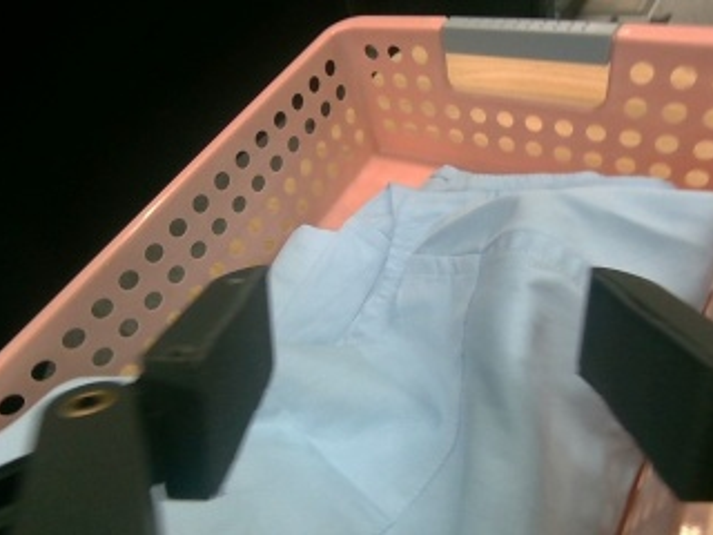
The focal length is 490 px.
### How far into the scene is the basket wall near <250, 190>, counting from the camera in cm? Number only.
24.2

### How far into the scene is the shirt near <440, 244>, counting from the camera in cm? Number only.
20.0

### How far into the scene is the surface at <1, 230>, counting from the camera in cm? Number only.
59.0

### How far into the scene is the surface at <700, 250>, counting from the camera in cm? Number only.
14.5

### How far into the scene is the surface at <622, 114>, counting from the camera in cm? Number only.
20.1

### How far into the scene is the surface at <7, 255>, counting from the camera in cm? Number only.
60.2

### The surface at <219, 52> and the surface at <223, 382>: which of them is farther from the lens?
surface at <219, 52>

